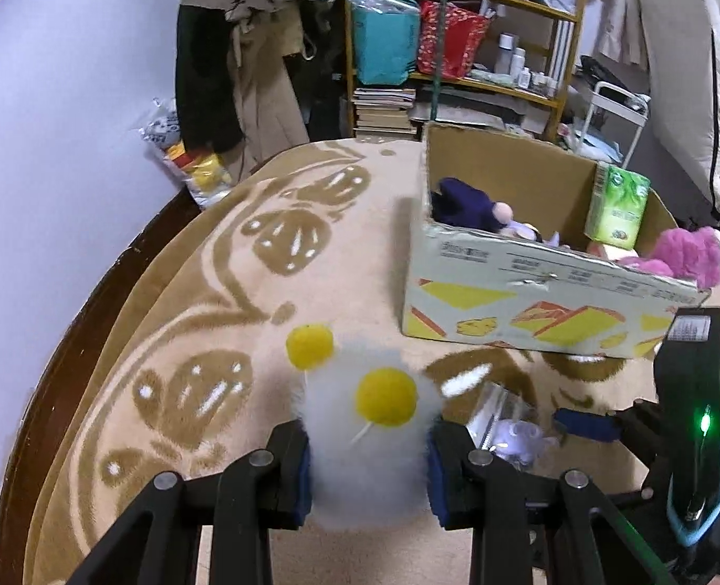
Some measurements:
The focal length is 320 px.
[request] Locate the green pack with one point.
[reply] (619, 212)
[request] Give the pixel coordinates of the patterned rug.
[reply] (207, 307)
[request] The spot at pixel (540, 417): how much farther than the spot at pixel (424, 546)?
[reply] 5.2 cm
[request] quick q: the spot at pixel (146, 164) farther from cam than the spot at pixel (636, 387)?
[reply] Yep
